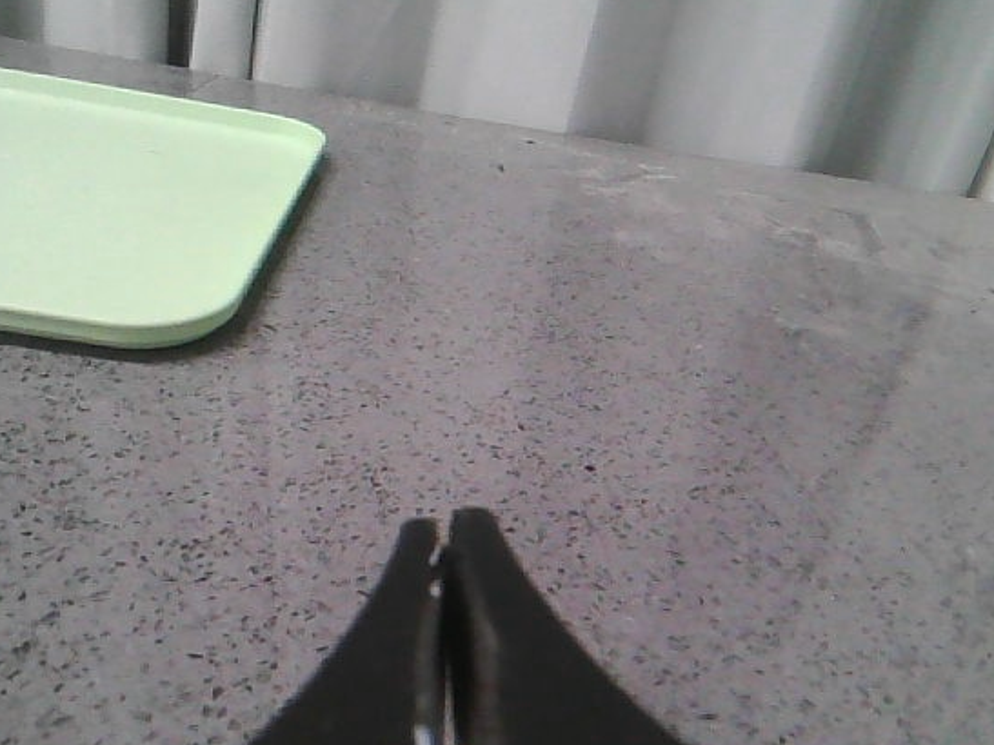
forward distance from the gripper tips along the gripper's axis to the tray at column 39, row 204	0.279 m
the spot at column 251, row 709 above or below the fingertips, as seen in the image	Below
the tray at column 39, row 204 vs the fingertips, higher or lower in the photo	Higher
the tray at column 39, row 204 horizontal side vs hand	Left
